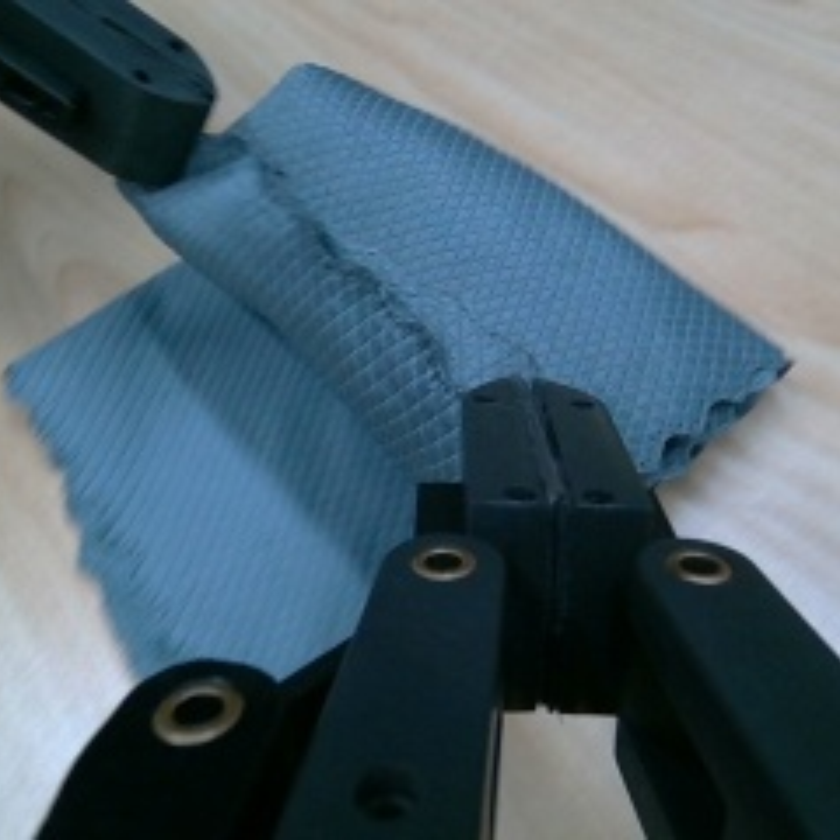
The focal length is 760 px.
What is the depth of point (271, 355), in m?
0.172
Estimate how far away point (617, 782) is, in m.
0.121
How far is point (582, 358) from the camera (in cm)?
13.2
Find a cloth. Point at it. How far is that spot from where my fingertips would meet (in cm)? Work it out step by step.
Where the fingertips would meet: pixel (524, 464), depth ≈ 11.2 cm
Cloth: pixel (397, 274), depth ≈ 13.4 cm
Forward = object depth - fingertip depth = 13.4 - 11.2 = 2.2 cm
Right of the fingertips ≈ -2.1 cm
Down from the fingertips ≈ -3.2 cm
Total distance = sqrt(forward^2 + right^2 + down^2) = sqrt(2.2^2 + (-2.1)^2 + (-3.2)^2) = 4.4 cm
